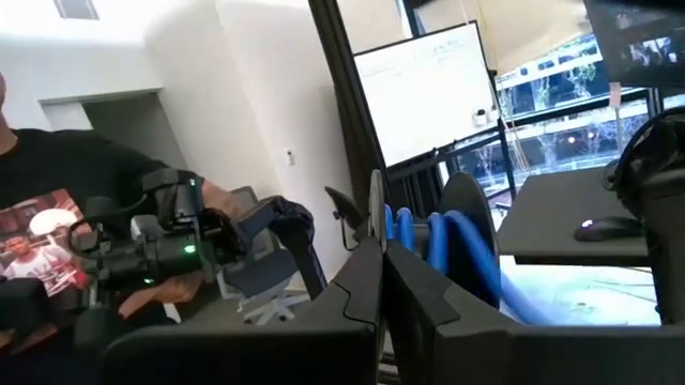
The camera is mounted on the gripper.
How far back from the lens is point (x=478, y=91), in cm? 303.6cm
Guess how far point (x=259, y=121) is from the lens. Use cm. 276.5cm
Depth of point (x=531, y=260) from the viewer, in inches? 32.6in
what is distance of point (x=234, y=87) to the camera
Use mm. 2732mm
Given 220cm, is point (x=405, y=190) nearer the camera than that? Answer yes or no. No
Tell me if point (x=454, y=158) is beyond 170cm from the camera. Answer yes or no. Yes
